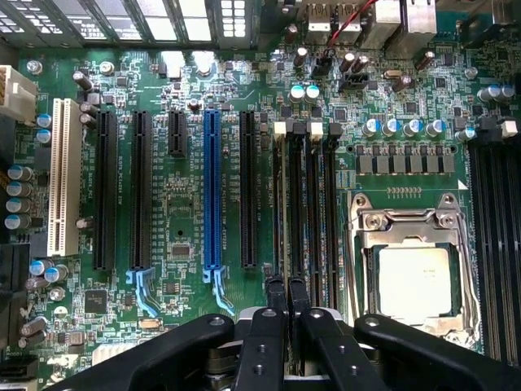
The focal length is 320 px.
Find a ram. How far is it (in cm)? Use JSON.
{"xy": [284, 235], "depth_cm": 18.4}
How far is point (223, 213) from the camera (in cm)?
18.8
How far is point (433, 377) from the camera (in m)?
0.082
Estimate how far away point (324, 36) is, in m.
0.191
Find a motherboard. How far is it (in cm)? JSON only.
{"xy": [187, 213], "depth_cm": 18.8}
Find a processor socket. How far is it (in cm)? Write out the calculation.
Position in the image: (410, 272)
Opposite edges: (346, 270), (471, 270)
Size in the image = 471 - 346 = 125 px
True size ~ 7.6 cm
Distance from the camera = focal length * true size / size in the image = 320 * 7.6 / 125 = 19.5 cm
